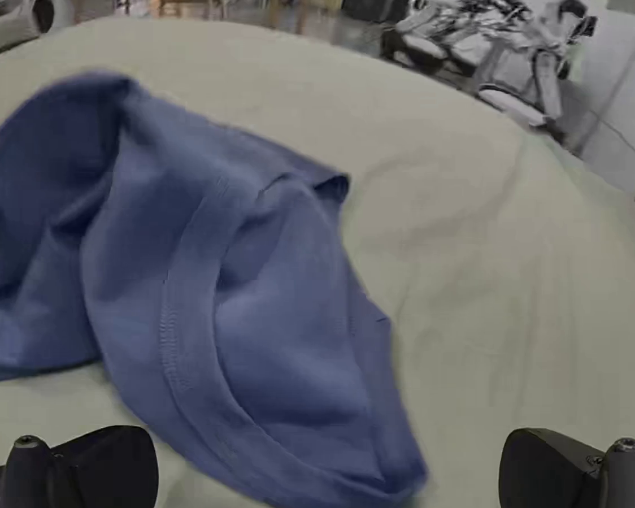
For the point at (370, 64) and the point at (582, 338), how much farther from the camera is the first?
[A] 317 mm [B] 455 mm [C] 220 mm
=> [B] 455 mm
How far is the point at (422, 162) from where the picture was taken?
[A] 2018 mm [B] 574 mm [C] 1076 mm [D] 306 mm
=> [D] 306 mm
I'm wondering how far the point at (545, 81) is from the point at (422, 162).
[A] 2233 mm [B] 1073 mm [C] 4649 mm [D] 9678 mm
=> [A] 2233 mm
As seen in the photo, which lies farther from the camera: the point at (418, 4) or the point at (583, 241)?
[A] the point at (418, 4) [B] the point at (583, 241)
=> [A] the point at (418, 4)
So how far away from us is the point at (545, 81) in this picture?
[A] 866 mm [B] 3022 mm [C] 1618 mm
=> [C] 1618 mm
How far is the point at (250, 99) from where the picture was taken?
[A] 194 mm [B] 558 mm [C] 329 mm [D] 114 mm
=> [C] 329 mm
